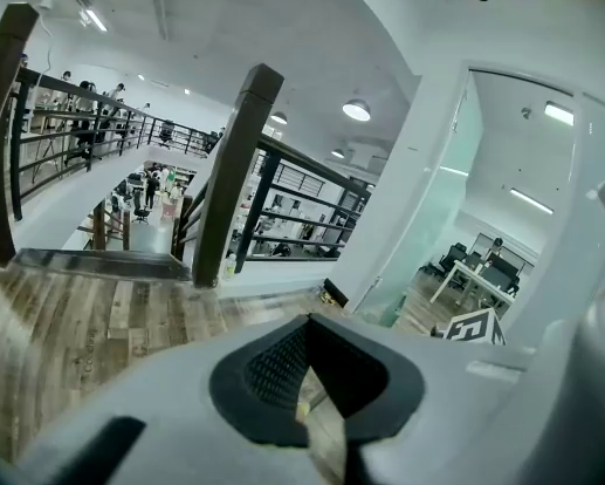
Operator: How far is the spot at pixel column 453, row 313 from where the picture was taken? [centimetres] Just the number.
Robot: 239
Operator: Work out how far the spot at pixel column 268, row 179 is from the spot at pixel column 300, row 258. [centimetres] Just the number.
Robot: 78
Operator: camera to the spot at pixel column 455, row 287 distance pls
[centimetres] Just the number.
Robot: 396
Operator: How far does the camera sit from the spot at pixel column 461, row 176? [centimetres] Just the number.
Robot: 138
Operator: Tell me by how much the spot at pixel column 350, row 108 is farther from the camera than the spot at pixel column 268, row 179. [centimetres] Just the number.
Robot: 158
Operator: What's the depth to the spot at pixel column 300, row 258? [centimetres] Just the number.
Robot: 154
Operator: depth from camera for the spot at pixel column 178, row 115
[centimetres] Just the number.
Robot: 417
